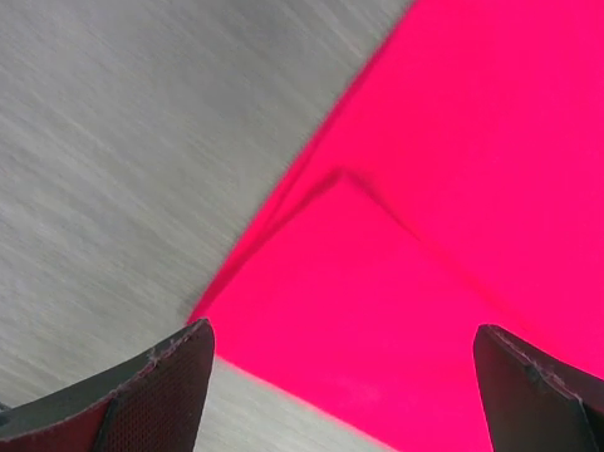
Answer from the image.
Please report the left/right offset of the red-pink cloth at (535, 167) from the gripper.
Right: 98 millimeters
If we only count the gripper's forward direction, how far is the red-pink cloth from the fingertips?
Around 128 millimeters
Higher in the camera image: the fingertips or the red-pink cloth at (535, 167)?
The red-pink cloth at (535, 167)
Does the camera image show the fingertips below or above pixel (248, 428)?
Above
